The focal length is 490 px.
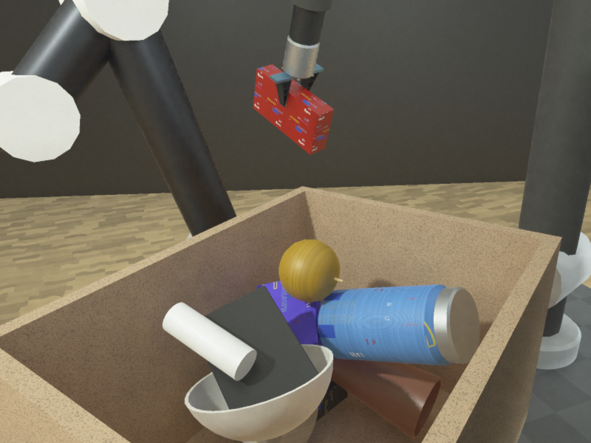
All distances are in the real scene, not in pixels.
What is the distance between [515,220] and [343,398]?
7.729 feet

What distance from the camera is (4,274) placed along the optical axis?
2.202 meters

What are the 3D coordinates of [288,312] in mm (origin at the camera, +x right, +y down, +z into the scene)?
(-7, 94, 503)

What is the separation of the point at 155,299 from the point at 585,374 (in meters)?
0.530

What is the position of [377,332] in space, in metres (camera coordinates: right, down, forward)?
(0.072, 0.098, 0.430)

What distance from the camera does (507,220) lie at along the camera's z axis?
8.621ft

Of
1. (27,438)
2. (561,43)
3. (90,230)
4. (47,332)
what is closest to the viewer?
(27,438)

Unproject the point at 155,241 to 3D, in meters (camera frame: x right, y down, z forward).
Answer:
(-0.718, 0.104, 2.491)

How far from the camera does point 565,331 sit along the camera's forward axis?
63.3 centimetres

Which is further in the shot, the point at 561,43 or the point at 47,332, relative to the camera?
the point at 561,43

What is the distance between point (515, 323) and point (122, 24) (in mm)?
414

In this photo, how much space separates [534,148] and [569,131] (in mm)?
45

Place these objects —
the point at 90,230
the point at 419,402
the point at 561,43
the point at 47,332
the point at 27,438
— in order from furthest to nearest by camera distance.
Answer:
the point at 90,230 → the point at 561,43 → the point at 419,402 → the point at 47,332 → the point at 27,438

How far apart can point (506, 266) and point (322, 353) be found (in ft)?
0.678

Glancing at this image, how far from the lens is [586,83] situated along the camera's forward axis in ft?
1.657

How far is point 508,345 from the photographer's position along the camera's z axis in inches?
12.53

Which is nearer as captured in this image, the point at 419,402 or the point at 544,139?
the point at 419,402

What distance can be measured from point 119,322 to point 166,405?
120mm

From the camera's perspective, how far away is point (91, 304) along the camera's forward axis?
388 mm

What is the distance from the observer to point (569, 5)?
492 mm

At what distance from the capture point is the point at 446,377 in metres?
0.571

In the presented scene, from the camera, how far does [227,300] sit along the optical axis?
0.525m

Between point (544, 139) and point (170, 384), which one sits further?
point (544, 139)
